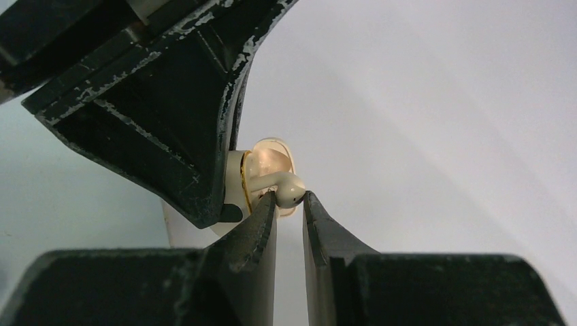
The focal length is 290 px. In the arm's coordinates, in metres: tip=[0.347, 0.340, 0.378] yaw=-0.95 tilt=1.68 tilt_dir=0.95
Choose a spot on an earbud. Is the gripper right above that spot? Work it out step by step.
Earbud: at (289, 185)
Where the gripper would land: left of the picture
Offset right in the picture ≈ -0.011 m (measured parallel to the ground, though from here the point appears right of the landing spot)
Offset up in the picture ≈ -0.005 m
Picture right, in the arm's axes = (cos(yaw), sin(yaw)) = (cos(-0.95), sin(-0.95)) = (0.582, -0.813)
Picture up, in the arm's axes = (-sin(yaw), cos(yaw)) = (0.813, 0.582)
Move = offset right × picture right + offset up × picture up = -0.011 × (0.582, -0.813) + (-0.005) × (0.813, 0.582) = (-0.010, 0.006) m
Target = tip + move = (0.347, 0.340) + (-0.010, 0.006) = (0.337, 0.346) m
Distance to move = √((-0.010)² + 0.006²) = 0.012 m
Lined up (within 0.02 m)? 0.012 < 0.02, so yes
